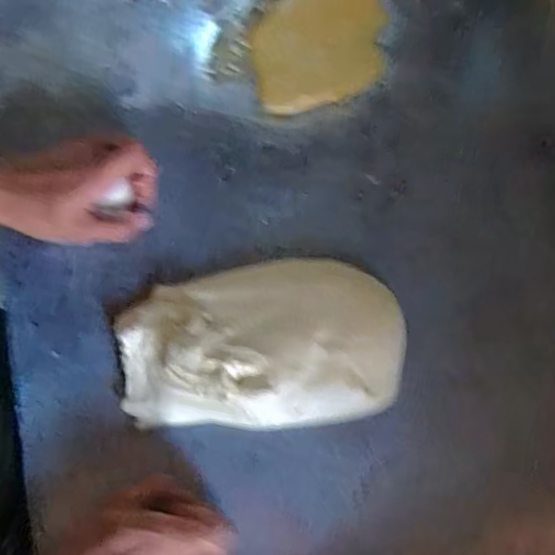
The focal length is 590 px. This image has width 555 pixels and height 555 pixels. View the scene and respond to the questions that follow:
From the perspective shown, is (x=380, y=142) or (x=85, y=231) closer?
(x=85, y=231)

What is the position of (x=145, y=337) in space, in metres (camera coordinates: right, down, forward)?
(-0.107, 0.052, 0.468)

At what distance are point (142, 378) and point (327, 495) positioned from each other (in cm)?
17.9

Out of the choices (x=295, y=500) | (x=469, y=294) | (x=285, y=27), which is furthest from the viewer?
(x=285, y=27)

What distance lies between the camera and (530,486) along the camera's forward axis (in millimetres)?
502

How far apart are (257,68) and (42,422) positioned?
0.367 m

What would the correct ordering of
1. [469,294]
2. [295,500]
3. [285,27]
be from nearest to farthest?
[295,500], [469,294], [285,27]

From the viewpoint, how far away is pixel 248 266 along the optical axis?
50.6cm

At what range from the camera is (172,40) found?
578 millimetres

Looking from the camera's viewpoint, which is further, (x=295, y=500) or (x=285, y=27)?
(x=285, y=27)

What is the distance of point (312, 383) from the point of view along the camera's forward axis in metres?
0.462

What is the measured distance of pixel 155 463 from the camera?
0.463 m

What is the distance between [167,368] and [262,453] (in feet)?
0.353

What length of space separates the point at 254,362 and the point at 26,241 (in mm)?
226

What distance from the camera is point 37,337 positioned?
48.3 cm

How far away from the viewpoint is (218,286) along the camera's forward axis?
1.617 ft

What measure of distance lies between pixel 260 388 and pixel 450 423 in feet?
0.576

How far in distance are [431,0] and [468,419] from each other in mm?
392

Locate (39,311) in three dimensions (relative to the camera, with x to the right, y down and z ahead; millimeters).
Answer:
(-201, 33, 487)

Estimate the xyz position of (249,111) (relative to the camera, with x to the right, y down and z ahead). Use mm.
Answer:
(-27, -143, 552)

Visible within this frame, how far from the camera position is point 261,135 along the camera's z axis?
0.546 m

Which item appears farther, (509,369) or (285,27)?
(285,27)

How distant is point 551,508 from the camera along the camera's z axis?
49.8 centimetres
